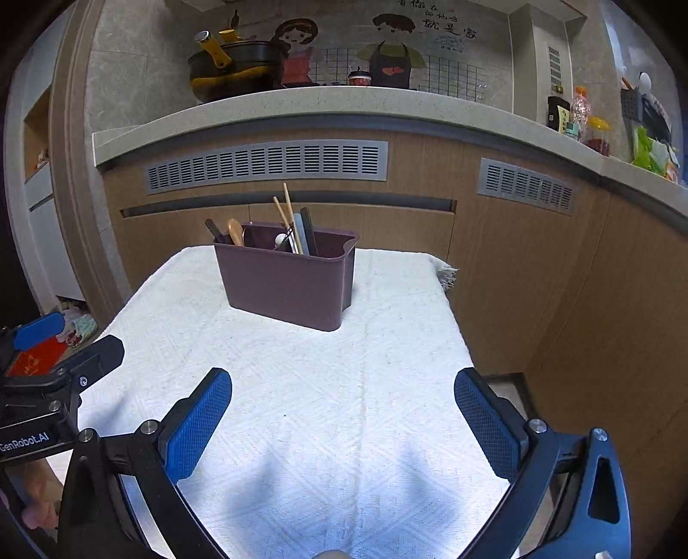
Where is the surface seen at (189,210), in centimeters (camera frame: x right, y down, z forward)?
(-36.7, -19.6, 54.0)

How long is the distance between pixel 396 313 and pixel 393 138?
1.080 ft

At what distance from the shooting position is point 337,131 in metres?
0.438

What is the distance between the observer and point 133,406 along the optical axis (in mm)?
209

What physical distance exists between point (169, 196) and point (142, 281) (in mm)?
322

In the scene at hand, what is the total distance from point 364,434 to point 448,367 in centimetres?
13.0

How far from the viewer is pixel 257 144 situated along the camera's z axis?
45.7 centimetres

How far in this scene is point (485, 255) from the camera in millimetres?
542

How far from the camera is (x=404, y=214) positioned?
0.516 metres

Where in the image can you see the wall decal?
(447, 28)

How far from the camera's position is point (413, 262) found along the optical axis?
50.7 cm

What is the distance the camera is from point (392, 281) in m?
0.445

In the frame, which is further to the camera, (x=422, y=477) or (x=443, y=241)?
(x=443, y=241)

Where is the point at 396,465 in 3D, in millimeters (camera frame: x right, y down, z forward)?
(47, 150, 189)

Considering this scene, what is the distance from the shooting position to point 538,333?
2.134 ft

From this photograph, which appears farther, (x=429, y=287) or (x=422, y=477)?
(x=429, y=287)

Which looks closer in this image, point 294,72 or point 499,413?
point 499,413

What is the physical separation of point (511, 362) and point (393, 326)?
64.7cm
